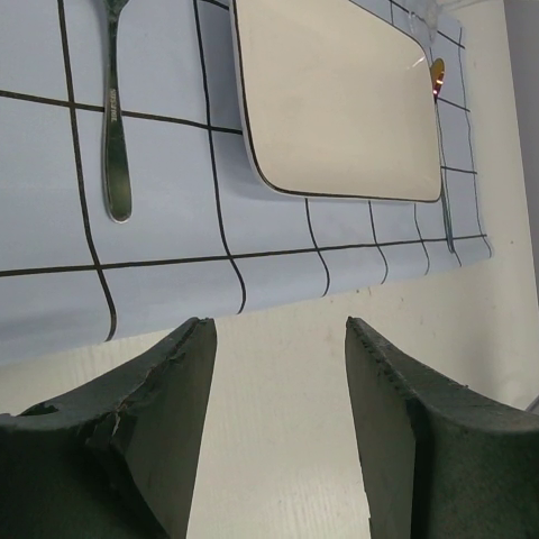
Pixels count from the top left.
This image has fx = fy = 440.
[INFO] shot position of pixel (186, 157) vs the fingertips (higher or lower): higher
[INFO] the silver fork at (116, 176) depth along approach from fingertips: 100 millimeters
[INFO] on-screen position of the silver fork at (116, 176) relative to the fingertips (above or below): above
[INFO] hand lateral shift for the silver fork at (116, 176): left: 84 millimeters
